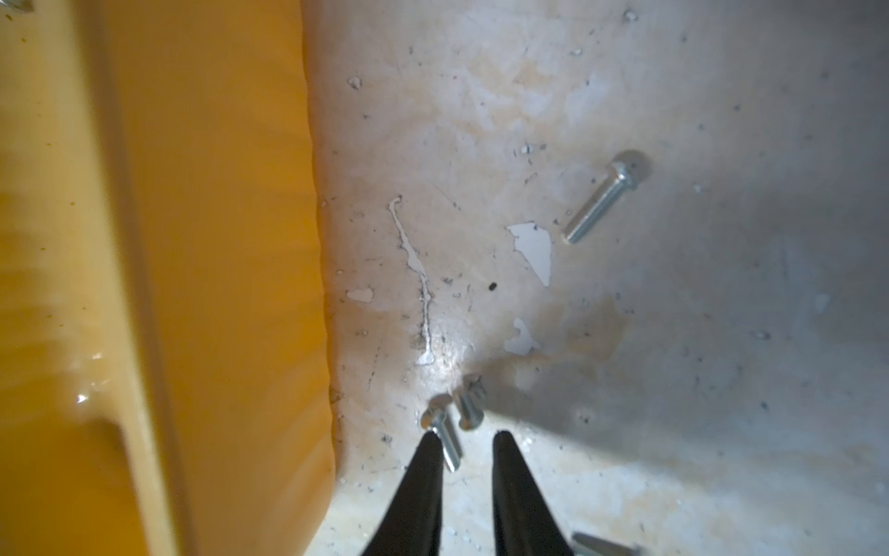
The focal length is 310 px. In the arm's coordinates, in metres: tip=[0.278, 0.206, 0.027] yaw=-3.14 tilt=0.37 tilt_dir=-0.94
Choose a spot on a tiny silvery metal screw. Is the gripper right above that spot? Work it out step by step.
Tiny silvery metal screw: pixel (433, 420)
Spot straight below the gripper: (473, 418)
Error right in the picture ~ -0.015 m
Error up in the picture ~ -0.001 m
Picture right, in the arm's axes = (cos(yaw), sin(yaw)) = (cos(-3.14), sin(-3.14)) = (-1.000, -0.002)
Picture up, in the arm's axes = (-sin(yaw), cos(yaw)) = (0.002, -1.000)
Move = error right * picture right + error up * picture up = -0.015 * (-1.000, -0.002) + (-0.001) * (0.002, -1.000) = (0.015, 0.001) m
Target = tip + move = (0.278, 0.206) + (0.015, 0.001) = (0.293, 0.207) m
Length of the move = sqrt(0.015**2 + 0.001**2) = 0.015 m
Lined up (within 0.02 m)? 0.015 < 0.02, so yes
